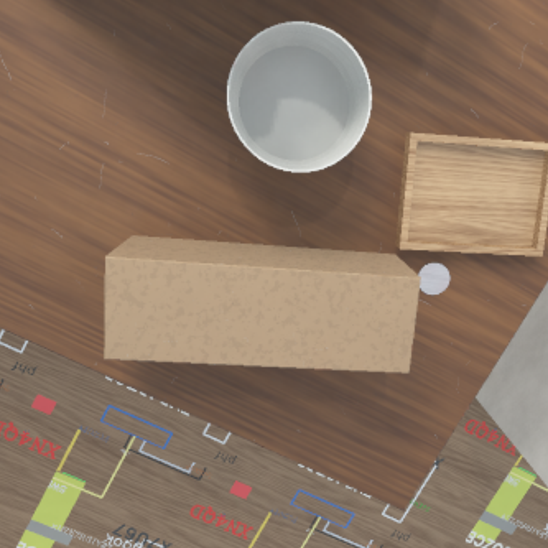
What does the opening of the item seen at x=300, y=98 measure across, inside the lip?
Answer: roughly 8 cm
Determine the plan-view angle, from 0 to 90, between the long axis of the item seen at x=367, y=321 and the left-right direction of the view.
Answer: roughly 4°
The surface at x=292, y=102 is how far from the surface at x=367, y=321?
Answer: roughly 15 cm
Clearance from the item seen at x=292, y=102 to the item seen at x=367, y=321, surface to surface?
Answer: roughly 5 cm
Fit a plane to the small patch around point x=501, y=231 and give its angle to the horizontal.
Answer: roughly 0°
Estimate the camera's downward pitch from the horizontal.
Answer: roughly 78°
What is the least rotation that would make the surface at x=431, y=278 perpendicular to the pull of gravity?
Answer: roughly 0°
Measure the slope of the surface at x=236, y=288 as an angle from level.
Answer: roughly 0°
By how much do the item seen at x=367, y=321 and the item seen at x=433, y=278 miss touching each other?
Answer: roughly 2 cm
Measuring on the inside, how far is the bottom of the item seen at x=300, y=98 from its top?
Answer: roughly 6 cm
